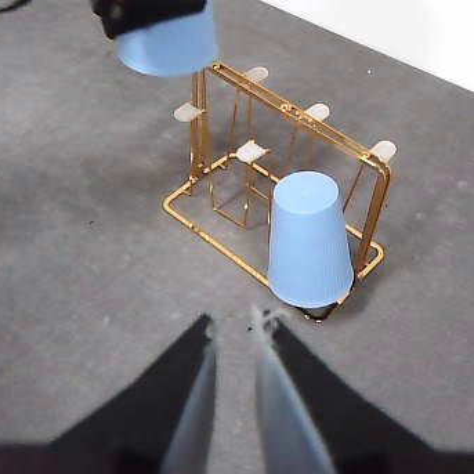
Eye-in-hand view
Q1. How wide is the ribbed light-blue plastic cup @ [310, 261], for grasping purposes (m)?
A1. I'd put it at 0.067 meters.

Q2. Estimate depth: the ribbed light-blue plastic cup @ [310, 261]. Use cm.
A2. Its depth is about 54.2 centimeters.

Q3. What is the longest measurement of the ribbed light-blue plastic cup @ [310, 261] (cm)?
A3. My estimate is 12.7 centimeters.

